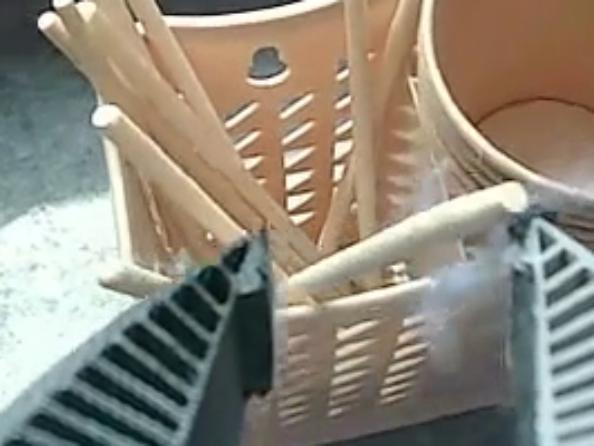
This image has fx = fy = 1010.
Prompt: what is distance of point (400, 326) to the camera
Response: 22.6cm.

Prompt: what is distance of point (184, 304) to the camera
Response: 12.6cm.

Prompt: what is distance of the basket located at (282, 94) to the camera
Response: 26.4cm.

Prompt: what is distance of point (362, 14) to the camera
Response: 23.6cm.

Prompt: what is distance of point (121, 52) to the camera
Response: 21.4cm.

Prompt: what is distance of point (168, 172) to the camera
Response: 22.8cm.

